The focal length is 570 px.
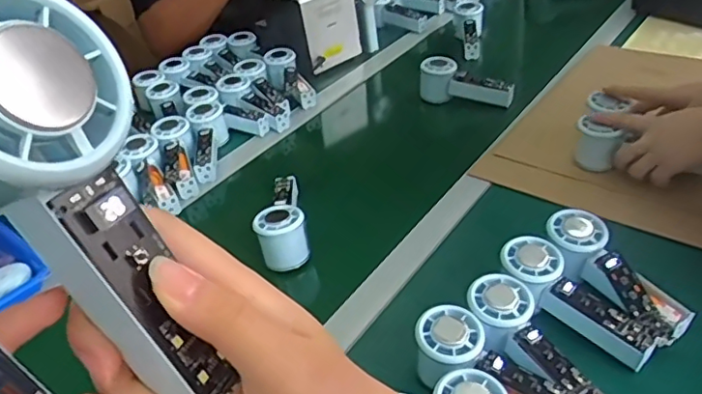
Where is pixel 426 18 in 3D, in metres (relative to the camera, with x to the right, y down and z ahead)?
(0.159, -0.375, 1.193)

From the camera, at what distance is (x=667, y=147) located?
66.2 cm

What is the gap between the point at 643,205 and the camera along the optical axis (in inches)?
27.77

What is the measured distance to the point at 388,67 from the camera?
1146 millimetres

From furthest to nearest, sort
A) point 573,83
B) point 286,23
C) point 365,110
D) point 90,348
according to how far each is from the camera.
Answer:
point 365,110 > point 286,23 > point 573,83 > point 90,348

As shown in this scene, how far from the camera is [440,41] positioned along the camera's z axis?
48.46 inches

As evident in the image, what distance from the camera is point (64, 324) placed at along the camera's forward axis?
7.76 inches

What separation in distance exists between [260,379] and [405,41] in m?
1.056

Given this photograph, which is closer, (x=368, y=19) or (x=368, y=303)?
(x=368, y=303)

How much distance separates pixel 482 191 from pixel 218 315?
0.592m

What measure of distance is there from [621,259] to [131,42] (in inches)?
61.86

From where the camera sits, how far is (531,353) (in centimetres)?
48.4

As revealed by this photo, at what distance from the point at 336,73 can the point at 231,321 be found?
928mm

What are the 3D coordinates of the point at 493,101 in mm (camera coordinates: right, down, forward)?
(226, -151, 899)

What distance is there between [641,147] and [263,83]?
58.5 cm

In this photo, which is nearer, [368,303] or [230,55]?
[368,303]

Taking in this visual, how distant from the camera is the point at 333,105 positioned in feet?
3.707

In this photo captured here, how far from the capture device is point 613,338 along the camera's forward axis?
0.505 meters

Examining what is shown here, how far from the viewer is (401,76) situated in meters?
1.180

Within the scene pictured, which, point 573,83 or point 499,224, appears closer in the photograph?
point 499,224

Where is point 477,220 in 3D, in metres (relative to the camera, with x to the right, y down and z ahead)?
(0.154, 0.029, 0.693)

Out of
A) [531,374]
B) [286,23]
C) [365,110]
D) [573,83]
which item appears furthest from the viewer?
[365,110]

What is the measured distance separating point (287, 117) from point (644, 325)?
1.942ft
